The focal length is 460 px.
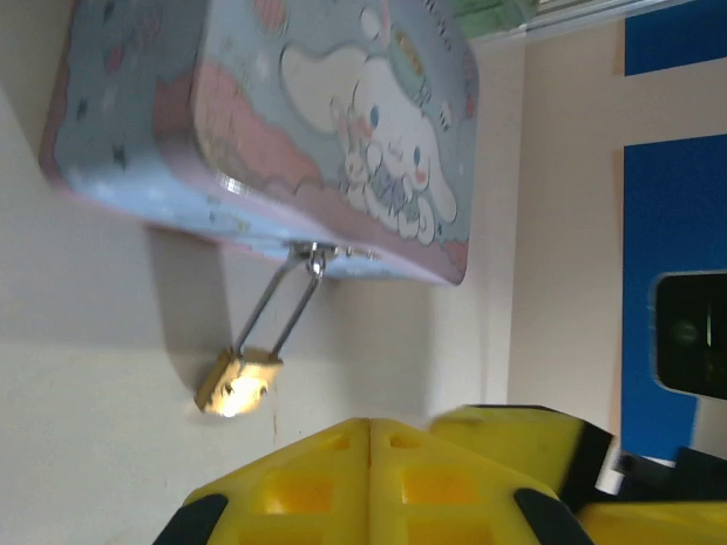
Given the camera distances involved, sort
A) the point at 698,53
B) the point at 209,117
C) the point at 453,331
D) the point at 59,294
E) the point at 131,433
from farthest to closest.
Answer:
the point at 698,53 → the point at 453,331 → the point at 131,433 → the point at 59,294 → the point at 209,117

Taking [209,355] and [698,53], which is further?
[698,53]

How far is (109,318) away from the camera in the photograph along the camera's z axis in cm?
15.7

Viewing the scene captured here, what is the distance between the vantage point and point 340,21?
0.145 metres

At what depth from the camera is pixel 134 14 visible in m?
0.121

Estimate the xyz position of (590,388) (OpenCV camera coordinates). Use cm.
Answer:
(30.1, 15.4, 60.7)

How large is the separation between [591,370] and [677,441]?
0.393 ft

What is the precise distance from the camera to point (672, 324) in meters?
0.166

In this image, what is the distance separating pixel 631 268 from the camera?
614 mm

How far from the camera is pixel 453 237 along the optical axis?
0.741 ft

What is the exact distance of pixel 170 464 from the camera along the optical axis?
17.7cm

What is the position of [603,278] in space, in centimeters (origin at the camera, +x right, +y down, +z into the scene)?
(32.8, 0.8, 62.8)

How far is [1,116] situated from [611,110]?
0.741 m

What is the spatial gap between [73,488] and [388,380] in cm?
20.9

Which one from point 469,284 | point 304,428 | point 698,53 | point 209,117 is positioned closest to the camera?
point 209,117

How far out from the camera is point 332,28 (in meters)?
0.141

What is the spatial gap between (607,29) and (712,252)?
377 mm

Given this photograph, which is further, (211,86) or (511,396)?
(511,396)

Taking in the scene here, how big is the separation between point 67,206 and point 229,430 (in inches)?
4.41

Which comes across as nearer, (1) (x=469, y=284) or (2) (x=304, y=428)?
(2) (x=304, y=428)

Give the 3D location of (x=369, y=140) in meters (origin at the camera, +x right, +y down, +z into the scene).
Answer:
(0.002, -0.046, 0.161)

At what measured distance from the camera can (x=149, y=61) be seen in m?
0.112

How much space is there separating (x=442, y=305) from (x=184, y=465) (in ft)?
0.890
